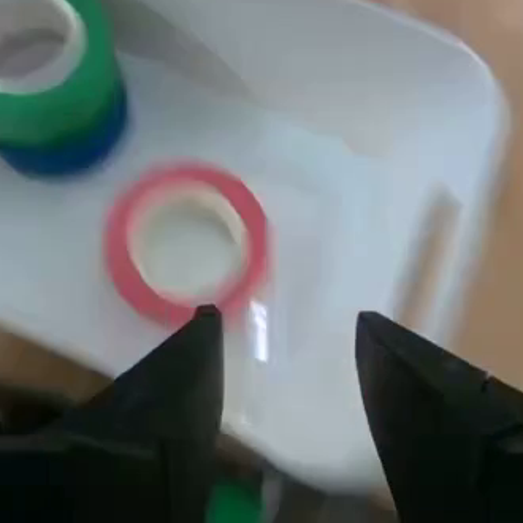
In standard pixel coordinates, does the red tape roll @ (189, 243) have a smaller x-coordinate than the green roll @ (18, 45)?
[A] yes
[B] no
[B] no
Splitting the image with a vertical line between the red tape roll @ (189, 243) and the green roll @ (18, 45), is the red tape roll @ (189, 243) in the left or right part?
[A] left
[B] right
[B] right
